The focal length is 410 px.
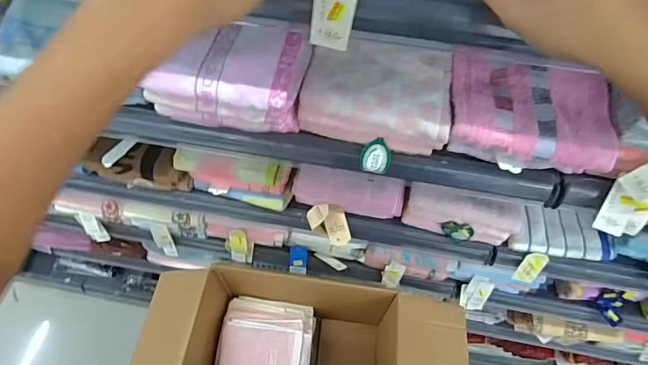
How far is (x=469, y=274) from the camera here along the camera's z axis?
0.91 m

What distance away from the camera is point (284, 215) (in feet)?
2.55

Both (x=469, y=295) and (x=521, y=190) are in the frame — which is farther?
(x=469, y=295)

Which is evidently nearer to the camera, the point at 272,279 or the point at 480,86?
the point at 480,86

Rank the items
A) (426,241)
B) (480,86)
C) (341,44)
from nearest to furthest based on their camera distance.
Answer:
1. (341,44)
2. (480,86)
3. (426,241)

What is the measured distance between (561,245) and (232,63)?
25.17 inches

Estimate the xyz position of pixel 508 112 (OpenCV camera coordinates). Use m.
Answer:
(0.224, -0.085, 0.496)

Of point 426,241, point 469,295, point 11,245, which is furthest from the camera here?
point 469,295

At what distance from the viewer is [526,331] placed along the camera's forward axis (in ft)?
3.69

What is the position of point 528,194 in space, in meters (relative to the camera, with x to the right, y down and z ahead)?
(0.282, 0.016, 0.560)

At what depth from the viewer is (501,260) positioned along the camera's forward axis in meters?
0.76

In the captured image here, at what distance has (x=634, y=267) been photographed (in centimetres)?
74.3

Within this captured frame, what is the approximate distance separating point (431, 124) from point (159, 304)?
670mm

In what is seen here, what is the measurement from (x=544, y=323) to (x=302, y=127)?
88.8 centimetres

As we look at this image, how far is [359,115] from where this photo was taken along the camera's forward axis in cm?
50.1

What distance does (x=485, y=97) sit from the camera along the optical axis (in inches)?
19.68

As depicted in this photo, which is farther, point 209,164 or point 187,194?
point 187,194

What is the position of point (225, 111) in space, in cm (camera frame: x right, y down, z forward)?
(-12.7, -9.1, 52.3)

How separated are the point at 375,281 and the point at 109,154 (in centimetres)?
63.5

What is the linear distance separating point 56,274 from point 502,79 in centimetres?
161.1

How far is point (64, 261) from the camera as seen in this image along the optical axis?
1437 mm

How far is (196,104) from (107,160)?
32.5cm

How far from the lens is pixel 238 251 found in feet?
3.21
